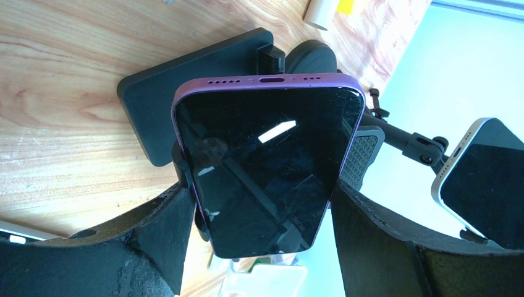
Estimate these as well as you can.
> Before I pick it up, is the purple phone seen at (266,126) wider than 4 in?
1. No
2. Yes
1
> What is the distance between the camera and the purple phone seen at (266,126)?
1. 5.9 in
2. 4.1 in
2
